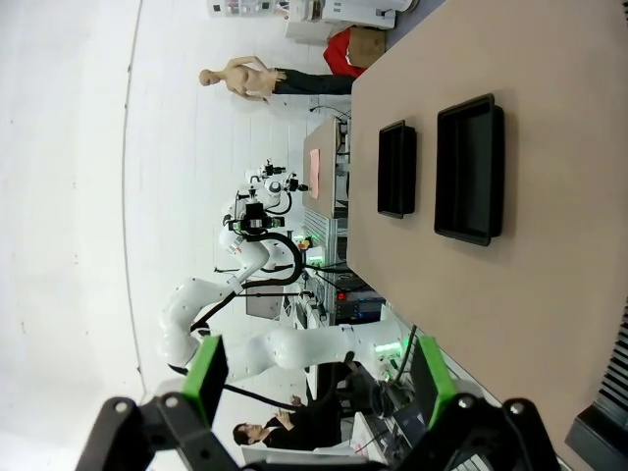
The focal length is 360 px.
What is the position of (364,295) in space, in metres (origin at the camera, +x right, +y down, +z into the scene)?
(0.333, 0.340, 2.312)

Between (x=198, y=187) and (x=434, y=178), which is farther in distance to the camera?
(x=198, y=187)

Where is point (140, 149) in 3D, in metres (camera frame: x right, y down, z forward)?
(-1.673, -0.917, 3.025)

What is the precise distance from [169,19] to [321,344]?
3.608 meters

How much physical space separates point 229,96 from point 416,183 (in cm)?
309.2

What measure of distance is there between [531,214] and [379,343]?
73.0 cm

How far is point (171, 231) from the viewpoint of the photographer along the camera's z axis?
3.203m

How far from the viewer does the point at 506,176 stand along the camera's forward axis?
39.1 cm

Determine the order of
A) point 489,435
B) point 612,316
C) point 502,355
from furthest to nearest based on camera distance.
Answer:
point 502,355, point 612,316, point 489,435

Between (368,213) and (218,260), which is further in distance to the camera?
(218,260)

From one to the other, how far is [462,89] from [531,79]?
0.154 meters

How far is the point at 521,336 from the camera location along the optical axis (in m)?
0.361

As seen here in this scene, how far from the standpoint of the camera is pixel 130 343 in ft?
10.362

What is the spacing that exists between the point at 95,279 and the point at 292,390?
2.383m

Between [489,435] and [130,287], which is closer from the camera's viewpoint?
[489,435]

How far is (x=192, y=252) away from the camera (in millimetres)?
3288

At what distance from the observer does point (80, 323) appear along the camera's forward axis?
9.769 ft

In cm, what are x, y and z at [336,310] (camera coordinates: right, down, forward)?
(13.3, 40.6, 214.4)

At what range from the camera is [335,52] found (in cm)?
299.3

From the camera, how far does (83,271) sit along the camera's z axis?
2.948 meters

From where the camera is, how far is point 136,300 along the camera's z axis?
3.161 meters

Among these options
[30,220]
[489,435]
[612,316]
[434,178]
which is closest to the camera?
[489,435]

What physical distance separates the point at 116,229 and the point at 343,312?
2326 millimetres
